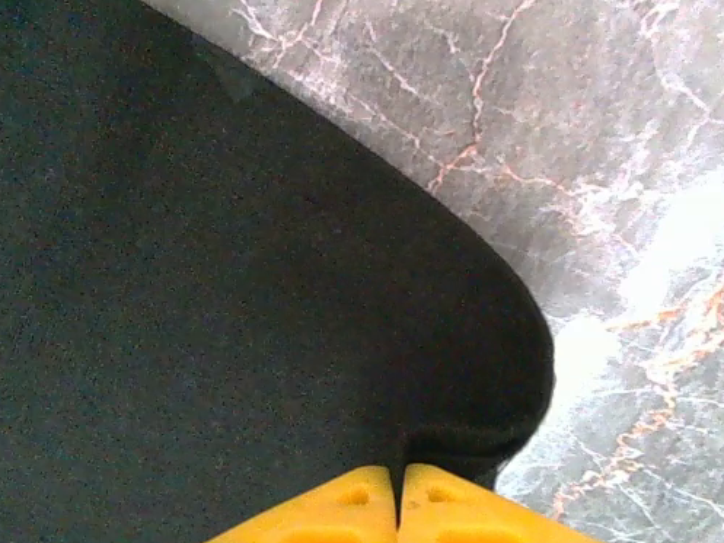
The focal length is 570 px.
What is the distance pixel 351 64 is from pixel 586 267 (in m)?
0.057

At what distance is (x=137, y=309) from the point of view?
0.116 m

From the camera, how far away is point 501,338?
0.108 meters

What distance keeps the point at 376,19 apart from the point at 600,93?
41mm

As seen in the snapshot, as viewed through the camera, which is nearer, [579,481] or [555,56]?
[555,56]

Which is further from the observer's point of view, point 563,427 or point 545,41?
point 563,427

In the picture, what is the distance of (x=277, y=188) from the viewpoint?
0.105 m

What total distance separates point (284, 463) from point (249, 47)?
82 millimetres

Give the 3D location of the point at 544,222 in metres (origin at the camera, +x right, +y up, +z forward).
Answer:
(0.034, 0.009, 0.105)

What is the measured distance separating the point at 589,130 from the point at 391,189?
3.7cm

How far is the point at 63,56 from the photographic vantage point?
0.342ft

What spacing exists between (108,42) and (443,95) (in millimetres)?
59

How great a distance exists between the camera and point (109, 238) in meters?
0.113

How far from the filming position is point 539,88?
0.098 meters

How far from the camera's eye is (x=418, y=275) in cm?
10.7

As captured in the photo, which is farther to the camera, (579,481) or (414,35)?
(579,481)

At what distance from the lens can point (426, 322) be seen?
0.356 feet

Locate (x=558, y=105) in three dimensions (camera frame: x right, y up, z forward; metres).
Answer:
(0.035, 0.029, 0.098)

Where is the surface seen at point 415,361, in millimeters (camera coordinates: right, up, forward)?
(11, -18, 111)

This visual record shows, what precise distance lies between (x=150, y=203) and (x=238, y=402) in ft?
0.141

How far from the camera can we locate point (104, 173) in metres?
0.109
